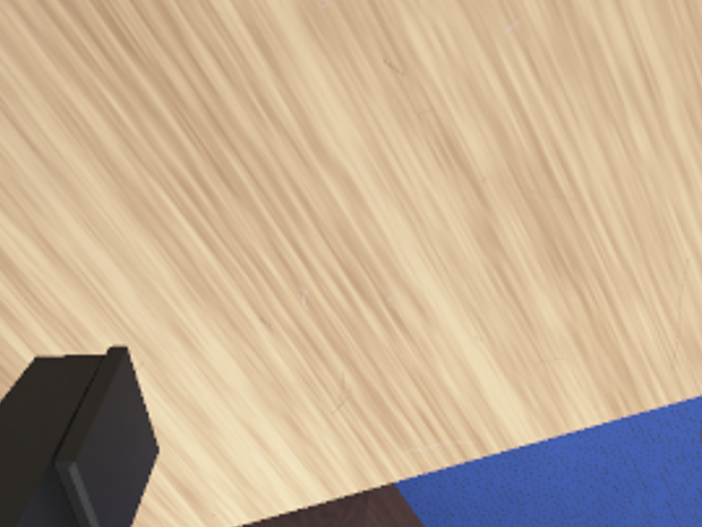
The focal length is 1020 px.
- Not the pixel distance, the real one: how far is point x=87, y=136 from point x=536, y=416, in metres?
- About 0.197 metres
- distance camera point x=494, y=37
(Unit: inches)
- About 12.3 inches
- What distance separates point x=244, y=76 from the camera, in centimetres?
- About 33.5 centimetres
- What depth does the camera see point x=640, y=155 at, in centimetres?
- About 32.8 centimetres
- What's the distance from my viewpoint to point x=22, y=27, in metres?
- About 0.337 metres
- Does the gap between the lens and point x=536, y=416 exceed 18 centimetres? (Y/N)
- Y
